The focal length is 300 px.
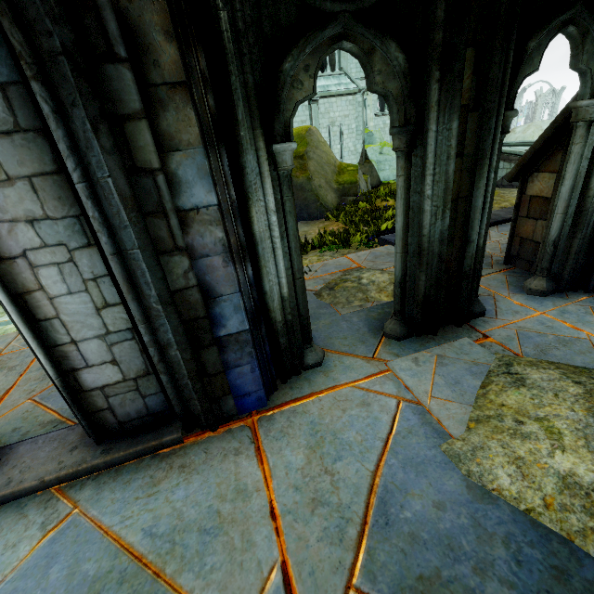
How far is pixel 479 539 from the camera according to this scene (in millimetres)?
1746

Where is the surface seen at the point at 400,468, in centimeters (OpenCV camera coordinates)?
(76, 125, 217)

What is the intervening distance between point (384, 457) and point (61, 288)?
2601 millimetres

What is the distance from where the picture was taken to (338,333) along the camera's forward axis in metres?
3.77

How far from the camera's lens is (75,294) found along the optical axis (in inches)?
80.0

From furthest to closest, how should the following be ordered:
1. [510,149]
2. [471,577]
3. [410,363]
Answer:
[510,149] → [410,363] → [471,577]

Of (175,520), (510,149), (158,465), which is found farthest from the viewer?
(510,149)

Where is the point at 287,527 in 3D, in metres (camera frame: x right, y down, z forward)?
(-0.06, 1.50, 1.93)

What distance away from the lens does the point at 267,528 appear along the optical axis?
194 centimetres

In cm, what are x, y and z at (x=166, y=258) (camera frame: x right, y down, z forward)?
(-88, -26, 200)

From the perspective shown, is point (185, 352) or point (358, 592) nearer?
point (358, 592)

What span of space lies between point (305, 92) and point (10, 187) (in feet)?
6.65

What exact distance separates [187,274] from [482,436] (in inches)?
98.7

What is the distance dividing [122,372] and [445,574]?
2505mm

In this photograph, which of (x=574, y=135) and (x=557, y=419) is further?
(x=574, y=135)

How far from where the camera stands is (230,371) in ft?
8.46

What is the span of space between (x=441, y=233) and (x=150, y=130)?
8.57 feet

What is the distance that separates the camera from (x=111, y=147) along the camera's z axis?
1.64 m

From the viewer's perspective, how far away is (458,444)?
2262 millimetres

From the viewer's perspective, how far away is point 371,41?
2.24 metres

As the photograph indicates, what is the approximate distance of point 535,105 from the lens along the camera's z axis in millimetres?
66562

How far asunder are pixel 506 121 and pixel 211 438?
3.98m
